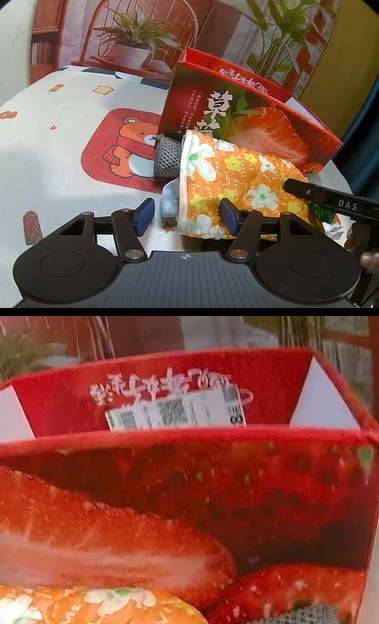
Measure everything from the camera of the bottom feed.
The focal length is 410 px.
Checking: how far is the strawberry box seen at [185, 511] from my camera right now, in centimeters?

17.2 cm

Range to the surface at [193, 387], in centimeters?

38.4 cm

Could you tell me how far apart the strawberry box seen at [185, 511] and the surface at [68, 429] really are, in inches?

11.4 in

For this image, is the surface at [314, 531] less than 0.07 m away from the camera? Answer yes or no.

no

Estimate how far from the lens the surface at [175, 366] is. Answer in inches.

14.9 in

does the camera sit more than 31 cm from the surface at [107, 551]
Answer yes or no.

no

